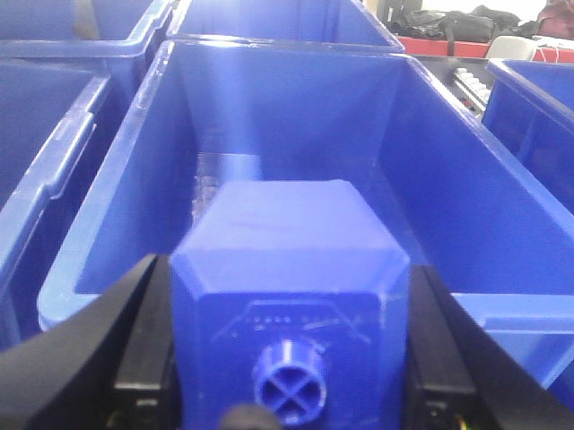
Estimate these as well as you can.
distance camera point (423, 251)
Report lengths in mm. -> 534 mm
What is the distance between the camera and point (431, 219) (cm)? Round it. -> 52 cm
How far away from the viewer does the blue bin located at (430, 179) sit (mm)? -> 530 mm
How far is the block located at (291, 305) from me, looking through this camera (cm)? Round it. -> 7 cm
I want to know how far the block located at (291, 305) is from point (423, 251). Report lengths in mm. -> 495 mm
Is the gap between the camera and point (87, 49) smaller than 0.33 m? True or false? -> false
